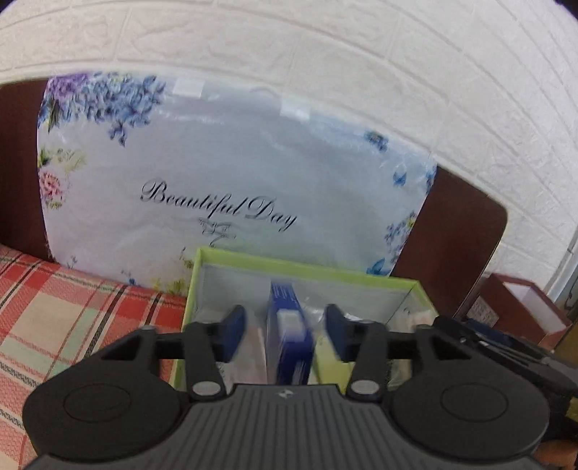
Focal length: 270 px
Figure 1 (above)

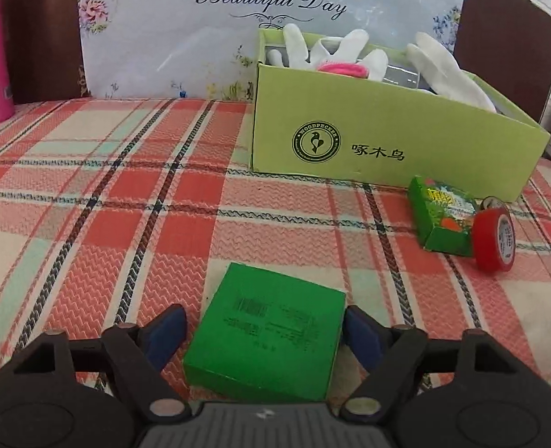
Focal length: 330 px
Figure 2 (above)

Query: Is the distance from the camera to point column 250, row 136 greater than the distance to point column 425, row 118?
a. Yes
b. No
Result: a
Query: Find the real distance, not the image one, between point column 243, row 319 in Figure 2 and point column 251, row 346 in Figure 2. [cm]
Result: 1.3 centimetres.
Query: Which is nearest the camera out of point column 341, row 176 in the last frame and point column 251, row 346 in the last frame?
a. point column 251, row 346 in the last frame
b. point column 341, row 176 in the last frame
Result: a
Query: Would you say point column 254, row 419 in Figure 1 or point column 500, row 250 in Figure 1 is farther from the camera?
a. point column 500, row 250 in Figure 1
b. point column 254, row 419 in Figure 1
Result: a
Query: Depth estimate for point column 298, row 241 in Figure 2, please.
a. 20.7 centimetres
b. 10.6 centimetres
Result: a
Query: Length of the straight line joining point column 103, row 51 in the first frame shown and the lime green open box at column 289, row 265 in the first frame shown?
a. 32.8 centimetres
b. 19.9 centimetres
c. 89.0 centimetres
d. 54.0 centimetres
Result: a
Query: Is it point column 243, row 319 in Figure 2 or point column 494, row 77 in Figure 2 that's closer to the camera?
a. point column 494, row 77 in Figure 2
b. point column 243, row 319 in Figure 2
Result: b
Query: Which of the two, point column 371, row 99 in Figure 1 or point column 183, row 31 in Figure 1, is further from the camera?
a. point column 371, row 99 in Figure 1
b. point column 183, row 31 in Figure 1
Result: a
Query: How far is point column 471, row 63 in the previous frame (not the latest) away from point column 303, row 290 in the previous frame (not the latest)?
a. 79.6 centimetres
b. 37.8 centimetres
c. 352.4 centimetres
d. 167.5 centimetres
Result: b
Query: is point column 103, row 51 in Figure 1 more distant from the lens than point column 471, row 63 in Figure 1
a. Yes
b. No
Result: b
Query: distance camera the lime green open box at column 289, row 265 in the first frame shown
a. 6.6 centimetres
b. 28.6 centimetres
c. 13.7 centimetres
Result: b
